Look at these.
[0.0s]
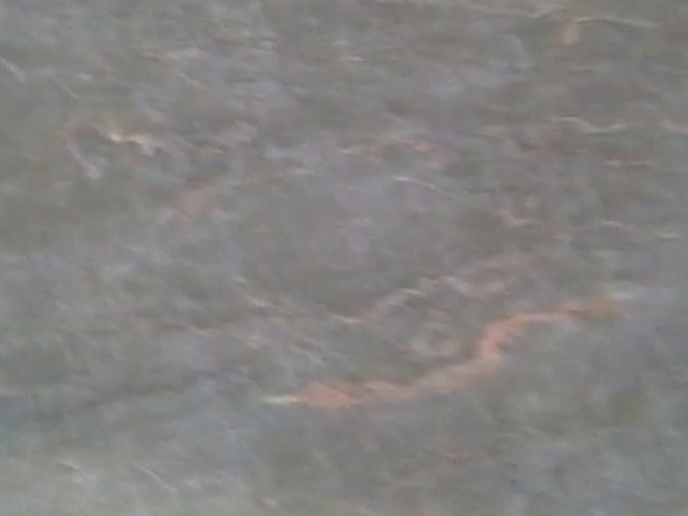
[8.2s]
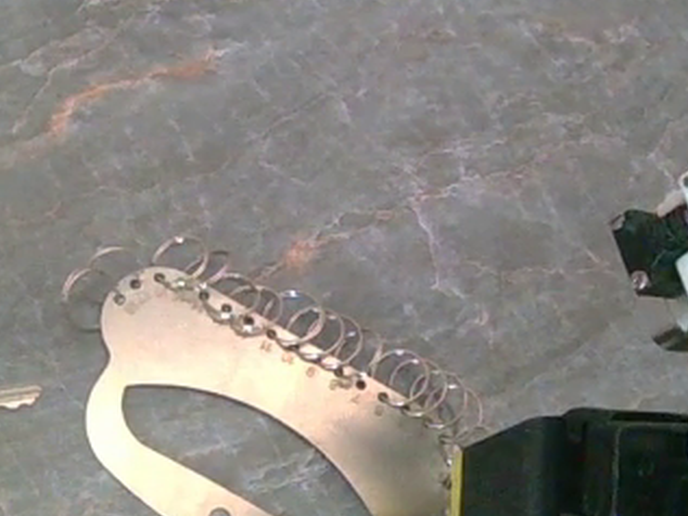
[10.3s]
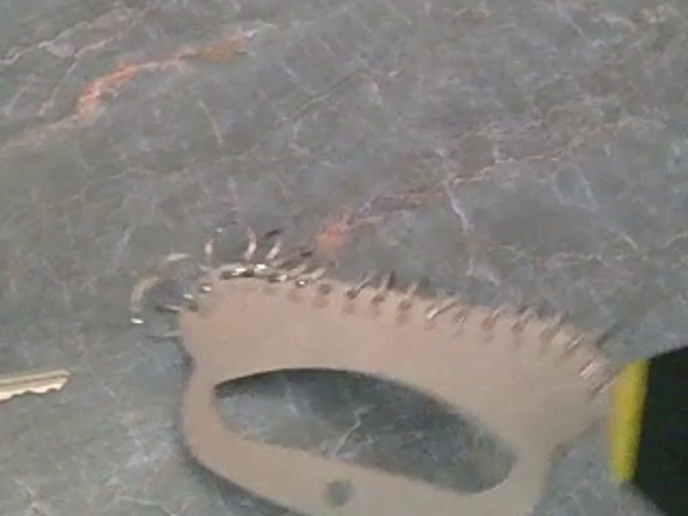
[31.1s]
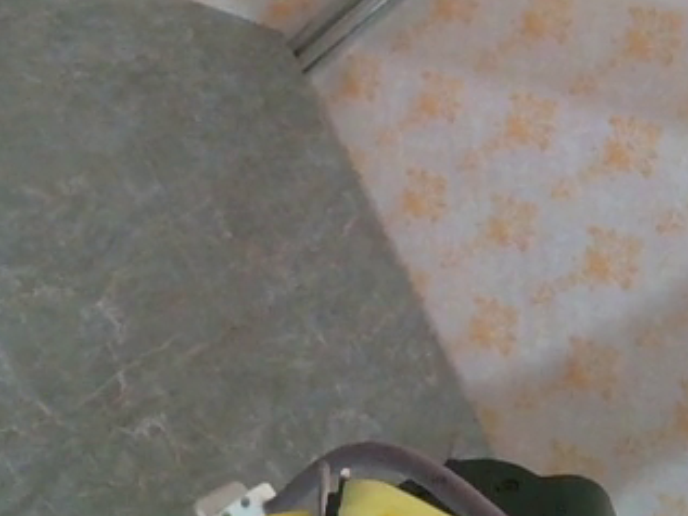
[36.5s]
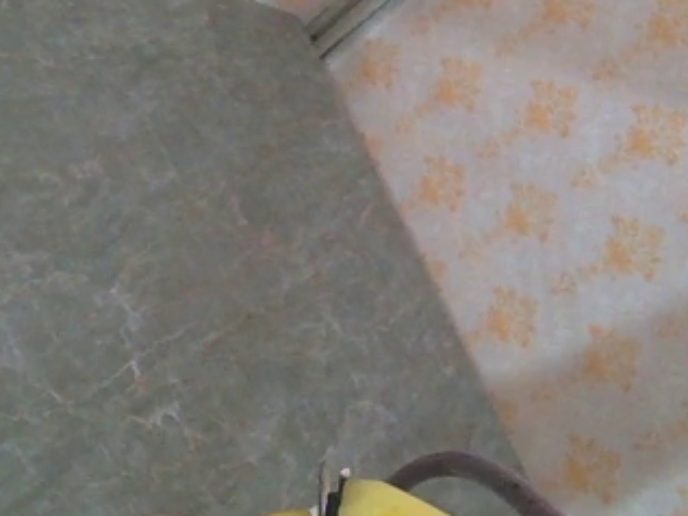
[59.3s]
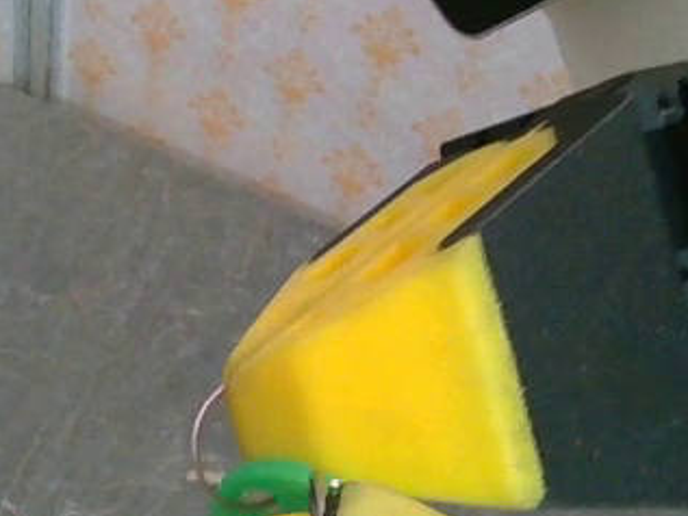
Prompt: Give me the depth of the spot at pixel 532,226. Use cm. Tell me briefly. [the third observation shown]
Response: 38.1 cm from the camera.

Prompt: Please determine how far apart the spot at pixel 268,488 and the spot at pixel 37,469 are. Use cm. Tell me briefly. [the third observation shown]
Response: Best guess: 7.8 cm.

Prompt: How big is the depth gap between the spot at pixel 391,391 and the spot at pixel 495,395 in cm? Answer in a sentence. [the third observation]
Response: The spot at pixel 391,391 sits 4.3 cm further back.

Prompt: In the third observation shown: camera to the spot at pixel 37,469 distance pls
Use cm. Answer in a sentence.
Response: It's roughly 28.0 cm from the lens.

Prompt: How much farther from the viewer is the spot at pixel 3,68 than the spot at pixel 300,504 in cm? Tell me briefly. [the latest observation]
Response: Approximately 69.2 cm.

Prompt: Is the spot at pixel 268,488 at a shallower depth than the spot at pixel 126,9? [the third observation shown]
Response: yes

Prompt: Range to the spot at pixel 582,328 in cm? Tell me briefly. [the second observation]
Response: Approximately 38.5 cm.

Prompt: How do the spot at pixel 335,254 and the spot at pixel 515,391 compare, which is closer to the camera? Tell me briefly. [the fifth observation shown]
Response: The spot at pixel 335,254, it seems.

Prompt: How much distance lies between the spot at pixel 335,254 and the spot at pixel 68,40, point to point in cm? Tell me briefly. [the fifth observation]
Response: Straight line: 25.1 cm.

